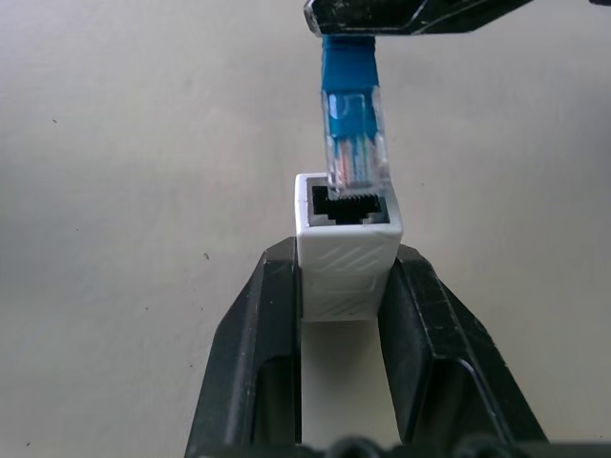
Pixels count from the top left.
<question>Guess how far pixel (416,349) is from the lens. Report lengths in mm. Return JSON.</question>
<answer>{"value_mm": 64}</answer>
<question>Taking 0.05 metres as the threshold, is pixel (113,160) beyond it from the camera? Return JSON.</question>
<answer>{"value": true}</answer>
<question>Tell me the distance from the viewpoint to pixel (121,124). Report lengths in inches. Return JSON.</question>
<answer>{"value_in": 5.0}</answer>
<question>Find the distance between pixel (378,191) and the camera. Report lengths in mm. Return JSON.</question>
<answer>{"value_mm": 72}</answer>
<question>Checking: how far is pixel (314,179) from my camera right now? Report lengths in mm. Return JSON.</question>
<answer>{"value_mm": 83}</answer>
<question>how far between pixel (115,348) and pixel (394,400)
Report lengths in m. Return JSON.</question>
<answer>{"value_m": 0.067}</answer>
